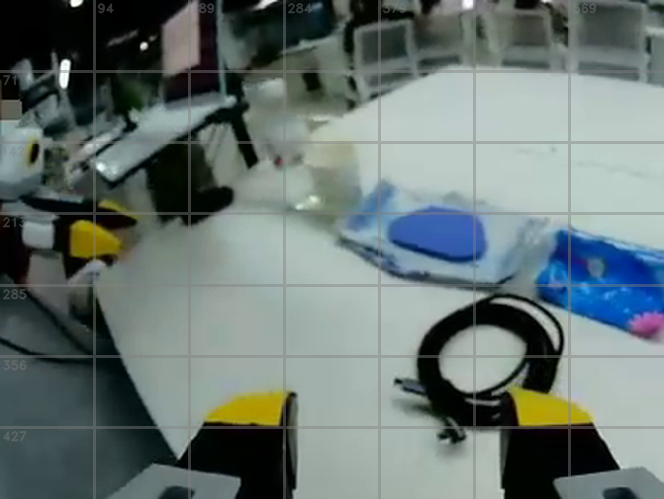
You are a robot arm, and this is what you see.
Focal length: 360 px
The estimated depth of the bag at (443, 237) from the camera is 34.2 cm.
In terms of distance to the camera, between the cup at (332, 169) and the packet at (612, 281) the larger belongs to the cup.
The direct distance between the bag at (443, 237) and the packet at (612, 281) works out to 16.9 cm.
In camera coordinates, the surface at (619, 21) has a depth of 108.7 cm.
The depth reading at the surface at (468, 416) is 19.9 cm.
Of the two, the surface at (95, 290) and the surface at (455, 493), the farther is the surface at (95, 290).
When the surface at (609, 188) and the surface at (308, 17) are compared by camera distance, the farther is the surface at (308, 17).
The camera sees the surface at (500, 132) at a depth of 53.4 cm.
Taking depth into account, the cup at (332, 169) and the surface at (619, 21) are 190.4 cm apart.
